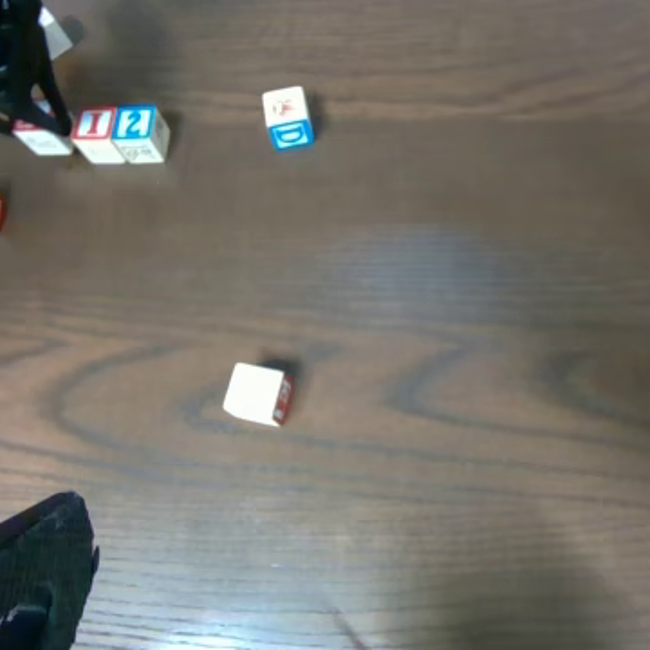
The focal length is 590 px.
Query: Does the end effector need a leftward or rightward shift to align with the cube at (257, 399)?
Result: Left, I think.
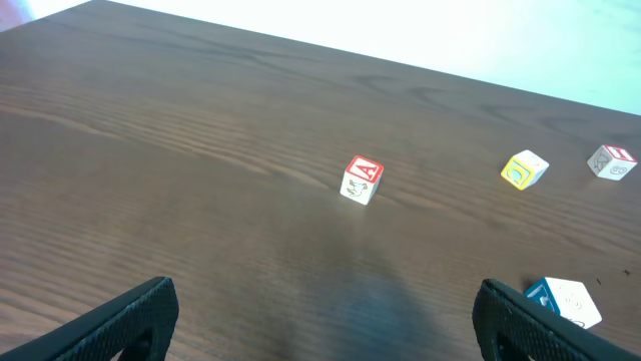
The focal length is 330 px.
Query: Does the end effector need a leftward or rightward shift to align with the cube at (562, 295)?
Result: Right, I think.
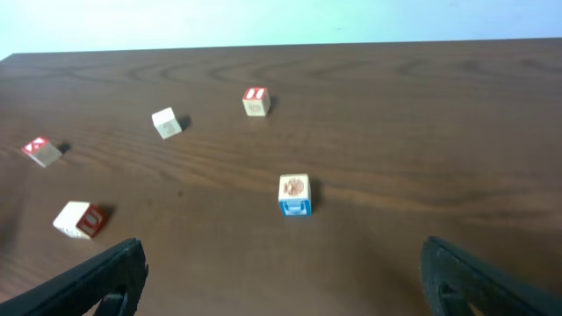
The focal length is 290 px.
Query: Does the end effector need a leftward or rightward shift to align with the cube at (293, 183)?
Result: Right, I think.
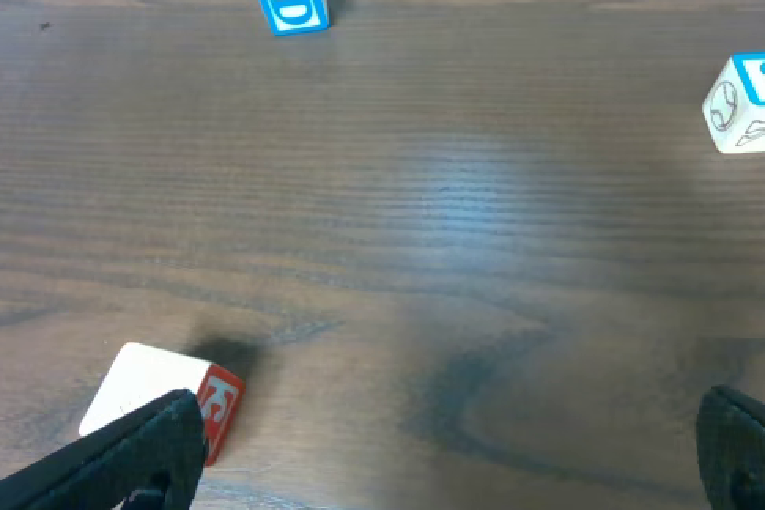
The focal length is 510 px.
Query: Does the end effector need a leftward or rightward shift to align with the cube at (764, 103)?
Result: Right, I think.
